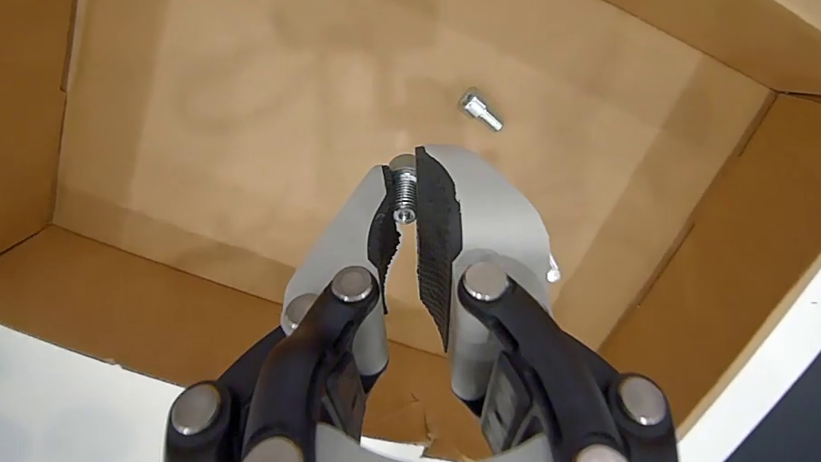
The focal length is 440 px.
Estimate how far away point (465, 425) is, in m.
0.21
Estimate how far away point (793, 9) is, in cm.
12.4
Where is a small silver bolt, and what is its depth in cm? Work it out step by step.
Pixel: (475, 104)
Edges: (463, 94), (499, 130)
Size in the image = sqrt((499 - 463)^2 + (130 - 94)^2) = 51 px
Actual size ≈ 2.3 cm
Distance from the camera = focal length * actual size / size in the image = 440 * 2.3 / 51 = 19.8 cm
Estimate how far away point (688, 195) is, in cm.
21.4
